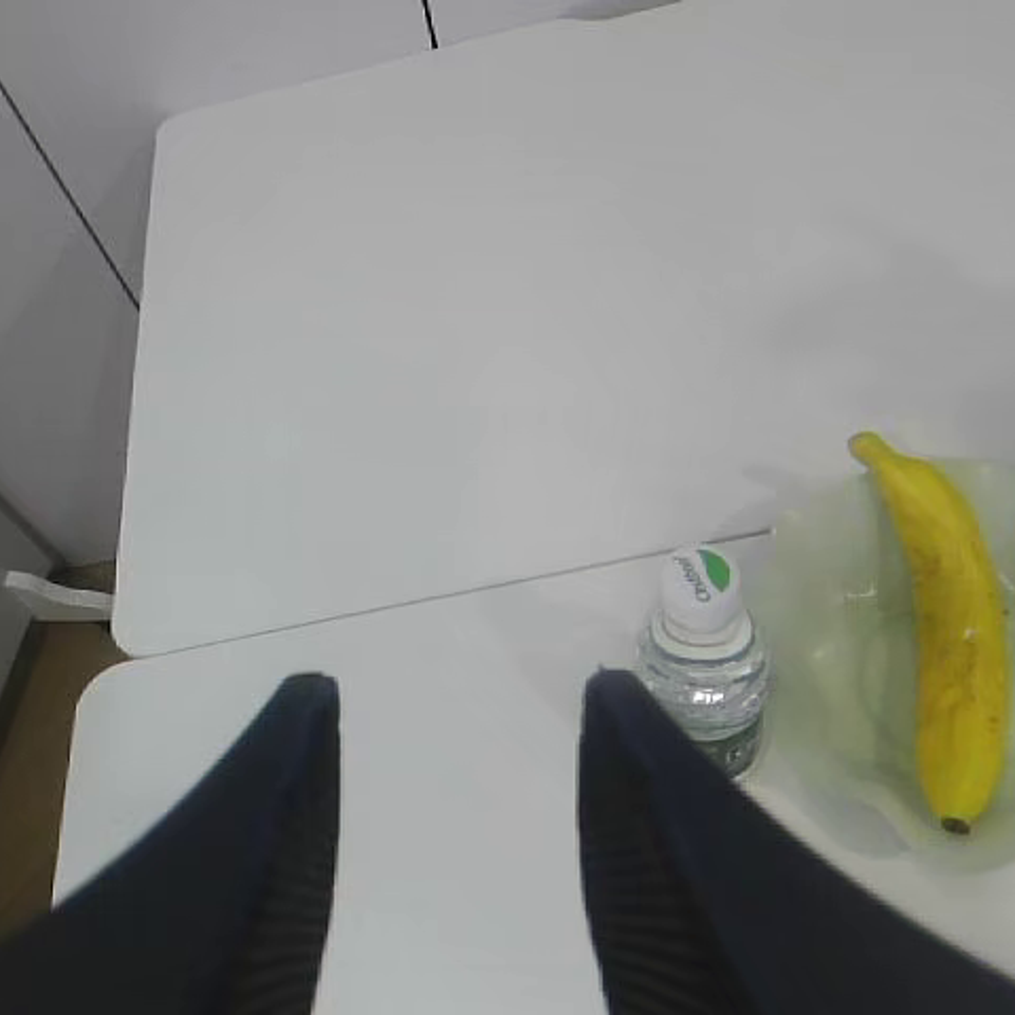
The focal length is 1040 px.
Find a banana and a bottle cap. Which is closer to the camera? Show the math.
Banana: pixel (956, 591), depth: about 53.5 cm
Bottle cap: pixel (703, 607), depth: about 41.0 cm
Comparison: 41.0 < 53.5
Closer: bottle cap
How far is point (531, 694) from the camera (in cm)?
59.4
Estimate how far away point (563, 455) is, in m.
0.693
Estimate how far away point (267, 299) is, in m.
0.853
